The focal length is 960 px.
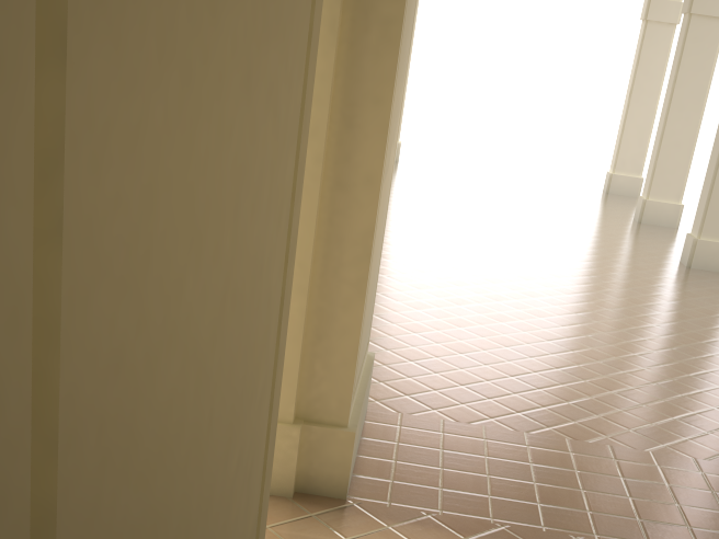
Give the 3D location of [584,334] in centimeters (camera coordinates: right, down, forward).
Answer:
(225, 65, 958)

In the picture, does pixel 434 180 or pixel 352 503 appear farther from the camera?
pixel 434 180

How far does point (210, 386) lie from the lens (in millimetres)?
1249

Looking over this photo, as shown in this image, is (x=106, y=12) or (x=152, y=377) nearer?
(x=106, y=12)

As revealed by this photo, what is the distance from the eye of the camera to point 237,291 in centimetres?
135

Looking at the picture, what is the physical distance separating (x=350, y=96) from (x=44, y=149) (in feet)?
14.3

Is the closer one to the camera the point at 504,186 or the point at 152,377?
the point at 152,377

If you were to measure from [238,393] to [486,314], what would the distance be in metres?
8.49

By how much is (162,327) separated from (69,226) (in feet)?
0.98

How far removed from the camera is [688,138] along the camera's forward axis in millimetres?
17321

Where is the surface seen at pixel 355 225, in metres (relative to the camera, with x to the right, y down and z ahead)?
(-0.02, -0.22, 5.07)

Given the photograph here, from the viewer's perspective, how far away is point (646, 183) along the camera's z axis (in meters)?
17.8

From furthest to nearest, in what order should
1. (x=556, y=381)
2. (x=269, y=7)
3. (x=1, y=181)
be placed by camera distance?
(x=556, y=381) > (x=269, y=7) > (x=1, y=181)

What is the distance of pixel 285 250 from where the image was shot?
1.78 metres

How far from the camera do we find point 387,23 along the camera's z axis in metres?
4.85

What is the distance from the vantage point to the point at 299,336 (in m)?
5.13

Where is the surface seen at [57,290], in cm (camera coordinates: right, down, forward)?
(-21, 2, 67)

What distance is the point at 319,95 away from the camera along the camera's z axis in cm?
485

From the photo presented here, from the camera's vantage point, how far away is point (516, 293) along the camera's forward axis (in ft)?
35.9

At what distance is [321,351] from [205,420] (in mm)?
4006

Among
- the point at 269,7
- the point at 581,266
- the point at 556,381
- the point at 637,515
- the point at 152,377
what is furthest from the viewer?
the point at 581,266

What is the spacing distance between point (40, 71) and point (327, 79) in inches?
168

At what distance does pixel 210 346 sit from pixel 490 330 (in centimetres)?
821
